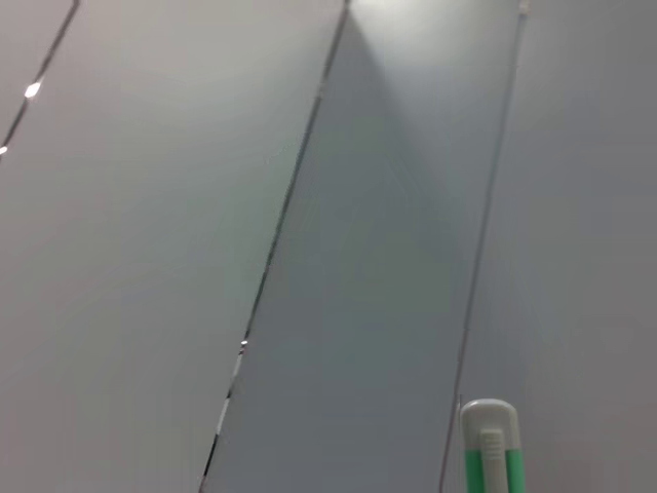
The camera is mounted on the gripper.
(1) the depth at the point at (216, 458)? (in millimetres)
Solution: 889
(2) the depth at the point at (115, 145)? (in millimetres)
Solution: 874
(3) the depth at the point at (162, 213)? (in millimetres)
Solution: 902
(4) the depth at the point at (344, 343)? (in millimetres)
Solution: 786
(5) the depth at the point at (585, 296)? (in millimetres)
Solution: 575
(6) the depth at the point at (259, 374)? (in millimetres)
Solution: 894
